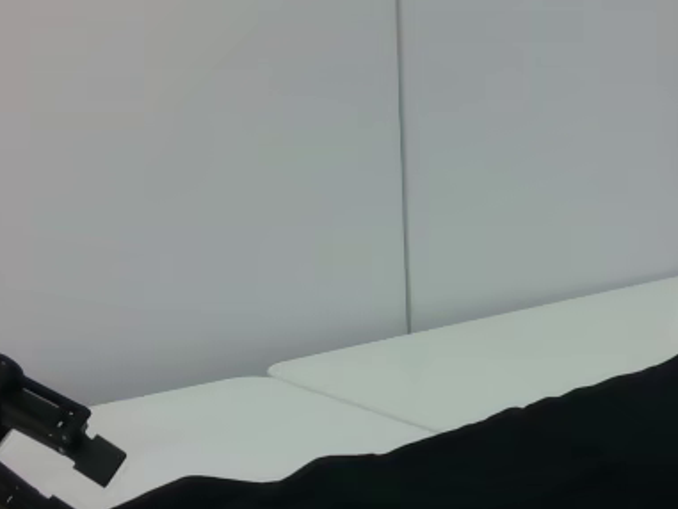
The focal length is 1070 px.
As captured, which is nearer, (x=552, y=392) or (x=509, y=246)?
(x=552, y=392)

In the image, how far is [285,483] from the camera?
61.3cm

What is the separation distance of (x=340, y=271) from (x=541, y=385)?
25.7 centimetres

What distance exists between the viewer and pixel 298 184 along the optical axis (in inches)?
38.18

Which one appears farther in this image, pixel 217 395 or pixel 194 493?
pixel 217 395

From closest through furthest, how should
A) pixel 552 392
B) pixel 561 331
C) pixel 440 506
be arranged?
pixel 440 506 < pixel 552 392 < pixel 561 331

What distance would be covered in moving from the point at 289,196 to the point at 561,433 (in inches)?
14.85

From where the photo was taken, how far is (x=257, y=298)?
3.168ft

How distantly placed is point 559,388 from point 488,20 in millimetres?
403

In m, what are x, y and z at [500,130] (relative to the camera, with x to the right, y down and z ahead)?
(0.161, -0.123, 1.072)

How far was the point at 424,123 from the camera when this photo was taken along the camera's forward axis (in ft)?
3.368

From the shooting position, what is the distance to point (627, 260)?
1184 mm

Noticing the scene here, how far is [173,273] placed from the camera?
0.924 m

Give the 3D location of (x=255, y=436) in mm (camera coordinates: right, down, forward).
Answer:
(-57, 123, 726)

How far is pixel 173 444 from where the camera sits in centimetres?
72.1

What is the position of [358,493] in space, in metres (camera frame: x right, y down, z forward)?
(0.011, 0.132, 0.586)

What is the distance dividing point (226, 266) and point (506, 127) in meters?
0.324

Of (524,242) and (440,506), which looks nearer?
(440,506)

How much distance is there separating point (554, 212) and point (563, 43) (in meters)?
0.170

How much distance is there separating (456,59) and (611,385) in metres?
0.379

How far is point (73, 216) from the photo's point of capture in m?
0.877

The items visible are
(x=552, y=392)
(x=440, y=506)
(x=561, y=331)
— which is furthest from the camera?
(x=561, y=331)

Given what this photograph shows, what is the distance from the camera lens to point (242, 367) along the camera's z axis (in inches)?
38.07
